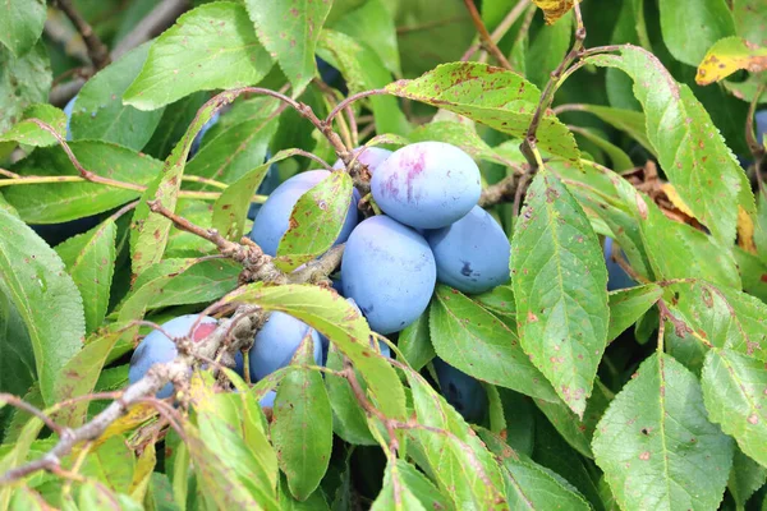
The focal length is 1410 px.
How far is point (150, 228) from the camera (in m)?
0.484
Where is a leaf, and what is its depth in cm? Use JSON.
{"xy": [560, 289], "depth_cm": 47.8}
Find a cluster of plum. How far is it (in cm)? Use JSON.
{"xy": [379, 259], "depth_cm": 47.5}
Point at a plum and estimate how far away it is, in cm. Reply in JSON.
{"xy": [387, 272], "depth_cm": 47.3}
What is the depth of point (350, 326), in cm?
42.2
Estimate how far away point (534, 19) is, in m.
0.705
